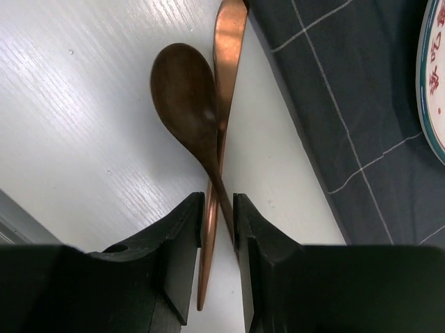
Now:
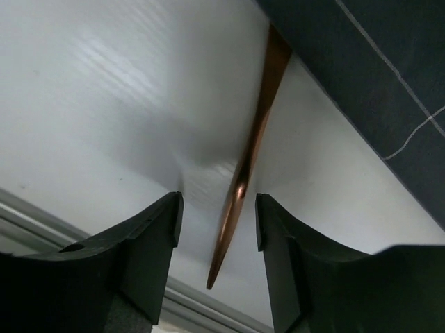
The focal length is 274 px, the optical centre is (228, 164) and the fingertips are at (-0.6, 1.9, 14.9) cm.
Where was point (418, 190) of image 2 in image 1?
[346, 223]
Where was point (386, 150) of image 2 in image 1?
[332, 186]
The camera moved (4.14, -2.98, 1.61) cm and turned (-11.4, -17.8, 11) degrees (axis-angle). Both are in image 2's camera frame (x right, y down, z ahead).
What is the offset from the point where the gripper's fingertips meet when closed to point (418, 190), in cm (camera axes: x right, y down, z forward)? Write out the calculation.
Same point in image 1: (346, 223)
Lens distortion: small
Corrected for the turn = (346, 223) rotated by (11.4, 17.8, -11) degrees = (470, 137)
Shift in y = 137 − 190 = -53 px
Pixels from centre = 137 − 164 = -27 px
Depth = (focal length × move down − pixels from centre × move ahead) / shift = (274 × (-2.98) − (-27) × 1.61) / (-53) = (-816.52 − (-43.47)) / (-53) = -773.05 / (-53) = 14.6 cm
Right of the camera ≈ 10.3 cm
Down from the camera ≈ 1.4 cm
From the fingertips = (right, down, depth) − fingertips = (10.3, 1.4, 14.6) − (-0.6, 1.9, 14.9) = (10.9, -0.5, -0.3) cm
Between the fingers? no
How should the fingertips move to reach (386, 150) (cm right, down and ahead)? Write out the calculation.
Same point in image 1: (332, 186)
Lens distortion: small
Corrected for the turn = (332, 186) rotated by (11.4, 17.8, -11) degrees = (446, 96)
Shift in x = 446 − 386 = 60 px
Pixels from centre = 446 − 228 = 218 px
Depth = (focal length × move right − pixels from centre × move ahead) / shift = (274 × 4.14 − 218 × 1.61) / 60 = (1134.36 − 350.98) / 60 = 783.38 / 60 = 13.1 cm
Right of the camera = (x − centre x) × depth / focal length = (386 − 228) × 13.1 / 274 = 7.6 cm
Down from the camera = (y − centre y) × depth / focal length = (150 − 164) × 13.1 / 274 = -0.7 cm
From the fingertips = (right, down, depth) − fingertips = (7.6, -0.7, 13.1) − (-0.6, 1.9, 14.9) = (8.2, -2.6, -1.8) cm
Between the fingers? no
